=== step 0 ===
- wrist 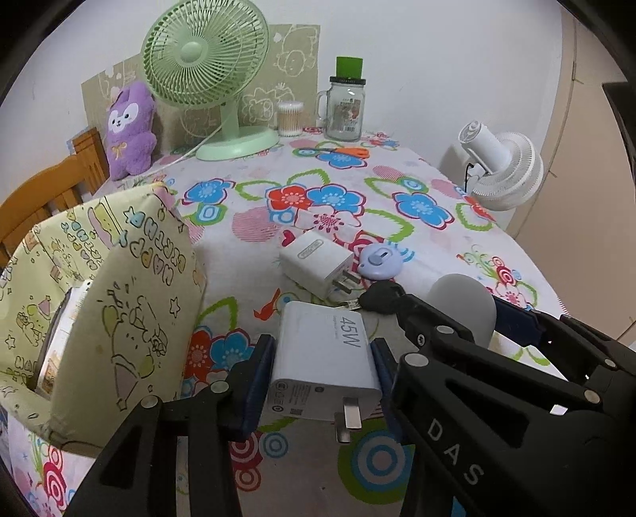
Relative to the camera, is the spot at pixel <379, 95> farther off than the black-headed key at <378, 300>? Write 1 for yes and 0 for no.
1
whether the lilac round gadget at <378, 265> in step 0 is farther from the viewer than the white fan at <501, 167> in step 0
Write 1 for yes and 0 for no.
0
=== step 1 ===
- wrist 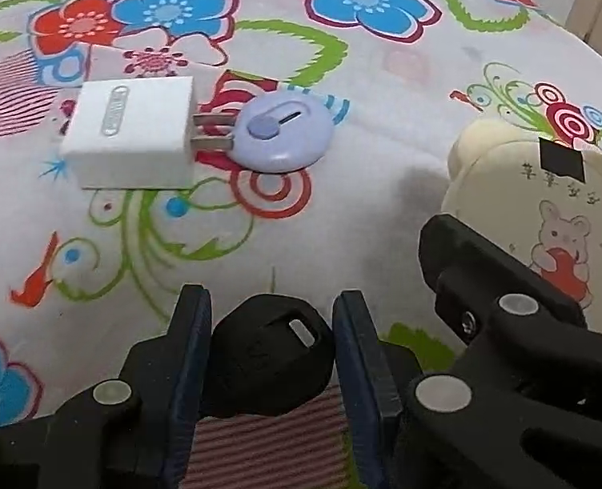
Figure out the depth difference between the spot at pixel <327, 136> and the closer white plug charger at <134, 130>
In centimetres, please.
3.0 cm
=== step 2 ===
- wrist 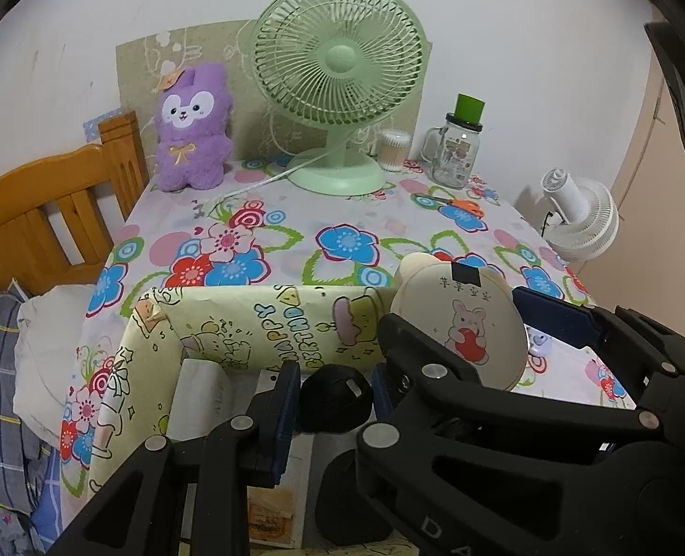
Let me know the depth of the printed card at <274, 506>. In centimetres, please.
12.3 cm
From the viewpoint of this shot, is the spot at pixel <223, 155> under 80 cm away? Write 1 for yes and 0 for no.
1
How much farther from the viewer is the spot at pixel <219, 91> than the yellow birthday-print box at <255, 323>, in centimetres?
19.7 cm
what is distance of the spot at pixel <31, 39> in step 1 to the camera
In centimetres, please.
22.2 cm
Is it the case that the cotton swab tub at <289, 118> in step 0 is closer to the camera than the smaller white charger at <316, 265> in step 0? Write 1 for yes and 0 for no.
0
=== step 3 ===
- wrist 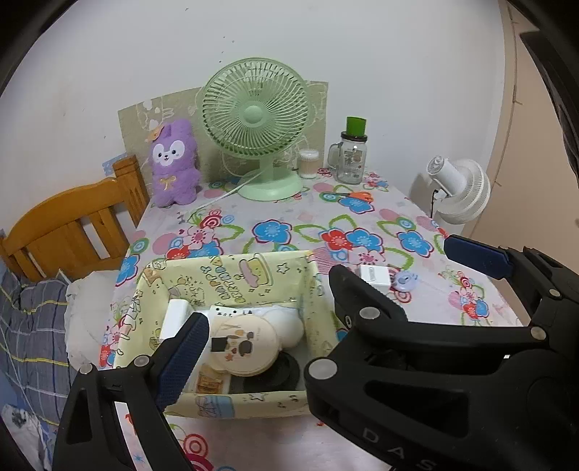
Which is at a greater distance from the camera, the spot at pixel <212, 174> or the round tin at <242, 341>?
the spot at pixel <212, 174>
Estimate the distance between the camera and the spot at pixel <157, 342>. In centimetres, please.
20.1 cm
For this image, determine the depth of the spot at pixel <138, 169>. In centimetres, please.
48.0 cm
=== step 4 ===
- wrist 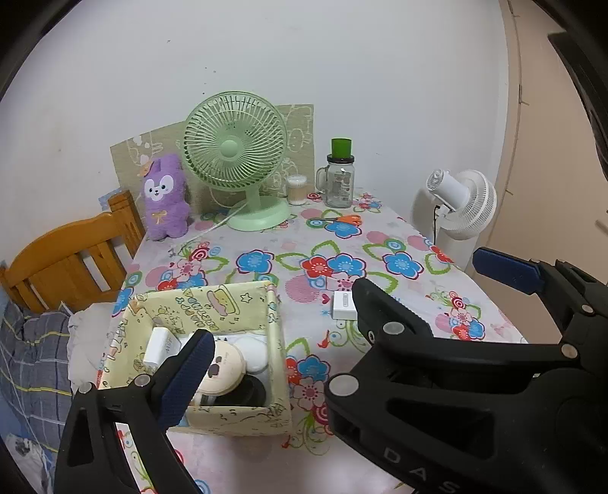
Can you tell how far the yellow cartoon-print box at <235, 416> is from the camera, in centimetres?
14.7 cm
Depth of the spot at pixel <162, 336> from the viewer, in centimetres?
25.3 cm
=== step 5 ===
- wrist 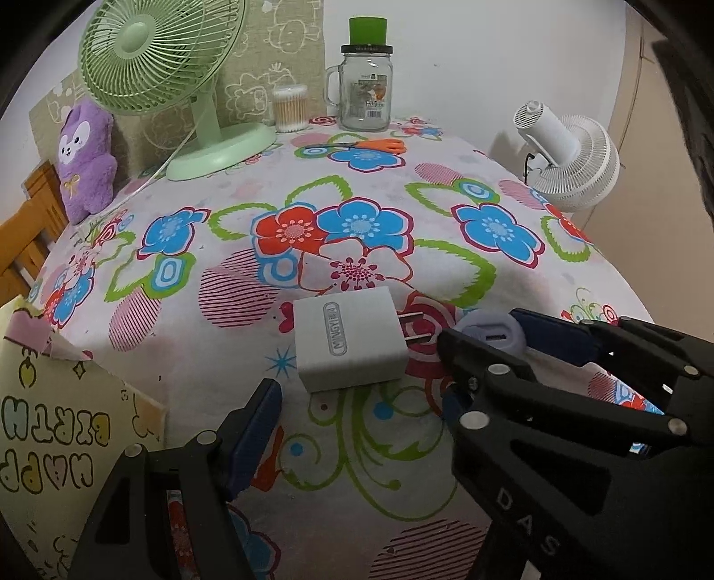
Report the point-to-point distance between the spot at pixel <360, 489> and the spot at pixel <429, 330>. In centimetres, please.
8.5 cm
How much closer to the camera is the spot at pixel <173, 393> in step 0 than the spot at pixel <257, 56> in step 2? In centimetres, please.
14.6 cm
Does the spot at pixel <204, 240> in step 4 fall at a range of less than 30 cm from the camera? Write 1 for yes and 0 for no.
0
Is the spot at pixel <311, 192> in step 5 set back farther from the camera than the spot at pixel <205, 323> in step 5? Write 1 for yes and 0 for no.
1
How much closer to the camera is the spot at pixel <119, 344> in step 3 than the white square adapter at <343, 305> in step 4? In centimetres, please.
18.2 cm
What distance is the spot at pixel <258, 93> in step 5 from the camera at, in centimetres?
33.6 cm
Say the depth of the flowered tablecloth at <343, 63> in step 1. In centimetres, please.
22.3 cm
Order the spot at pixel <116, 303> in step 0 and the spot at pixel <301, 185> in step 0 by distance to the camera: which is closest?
the spot at pixel <116, 303> in step 0
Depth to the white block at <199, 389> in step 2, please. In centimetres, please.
14.9 cm
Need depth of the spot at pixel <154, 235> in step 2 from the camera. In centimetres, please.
32.3 cm
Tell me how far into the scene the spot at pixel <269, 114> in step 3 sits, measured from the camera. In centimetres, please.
34.4 cm
